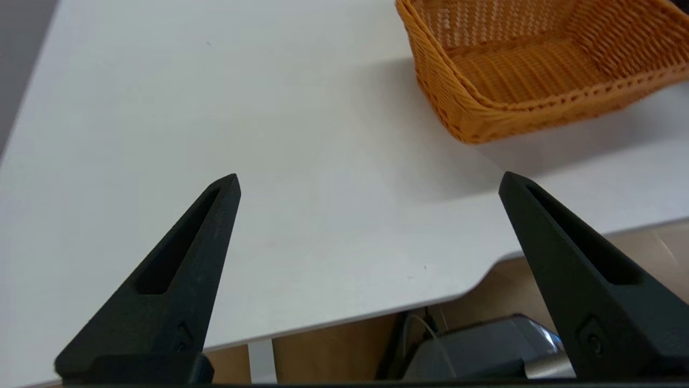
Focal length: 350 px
Q: Tell me how far into the scene the spot at pixel 65,119 sits, measured from the camera.
A: ~0.355m
Q: Tell me how far into the scene the spot at pixel 341,53 sits, measured from the camera.
A: ~0.435m
Q: Tell me how far into the scene the spot at pixel 352,152 sits, measured from the camera.
A: ~0.360m
Q: Tell me how far into the scene the spot at pixel 323,129 sits, measured from the camera.
A: ~0.373m
Q: Tell me how far into the scene the spot at pixel 659,288 sits, measured from the camera.
A: ~0.073m
Q: Tell me how far into the scene the spot at pixel 513,186 sits, measured from the camera.
A: ~0.114m
Q: I'd like the distance from the camera to the spot at pixel 261,259.
A: ~0.296m
